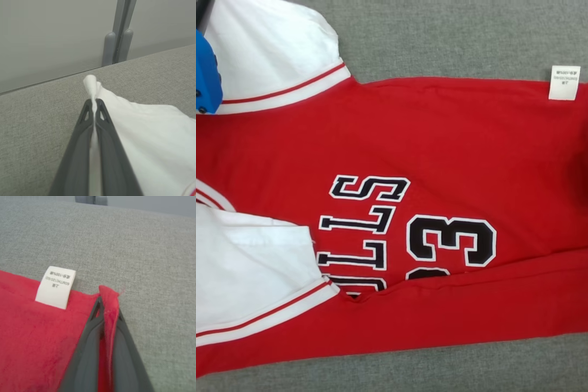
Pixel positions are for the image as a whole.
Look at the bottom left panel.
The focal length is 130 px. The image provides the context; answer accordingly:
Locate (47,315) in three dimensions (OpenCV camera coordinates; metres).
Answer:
(-0.038, 0.016, 0.103)

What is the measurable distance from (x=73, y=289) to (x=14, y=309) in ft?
0.15

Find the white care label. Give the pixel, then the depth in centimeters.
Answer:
(56,287), 10.1 centimeters

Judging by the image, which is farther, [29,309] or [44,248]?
[44,248]

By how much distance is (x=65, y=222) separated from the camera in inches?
6.59

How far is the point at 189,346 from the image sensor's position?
0.09m

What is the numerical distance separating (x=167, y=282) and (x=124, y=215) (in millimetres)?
119

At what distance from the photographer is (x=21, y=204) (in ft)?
0.64

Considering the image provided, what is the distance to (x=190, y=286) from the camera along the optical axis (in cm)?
11.8

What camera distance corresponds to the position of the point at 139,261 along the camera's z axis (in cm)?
13.2

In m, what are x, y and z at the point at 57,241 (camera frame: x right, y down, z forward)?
(-0.044, -0.058, 0.147)

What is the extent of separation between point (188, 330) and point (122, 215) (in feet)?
0.54

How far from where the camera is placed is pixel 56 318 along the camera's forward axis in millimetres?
101

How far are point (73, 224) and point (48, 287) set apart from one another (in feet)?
0.34

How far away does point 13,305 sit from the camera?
0.11 m

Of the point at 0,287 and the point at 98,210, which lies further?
the point at 98,210

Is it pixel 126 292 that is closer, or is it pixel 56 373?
pixel 56 373

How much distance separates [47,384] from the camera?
8.2cm
